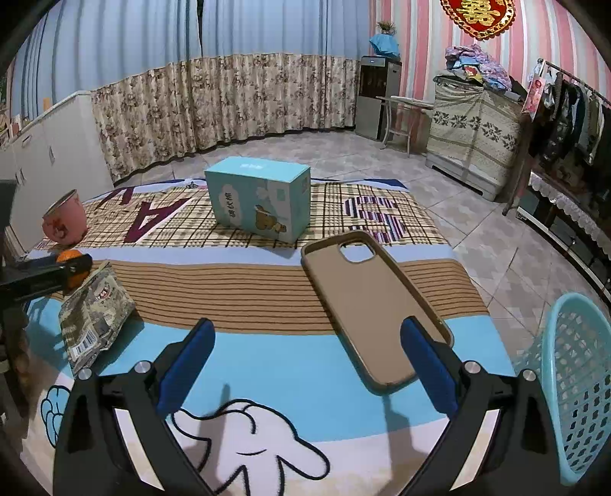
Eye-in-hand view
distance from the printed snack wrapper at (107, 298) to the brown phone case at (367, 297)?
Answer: 250 millimeters
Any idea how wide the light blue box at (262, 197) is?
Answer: 80 millimeters
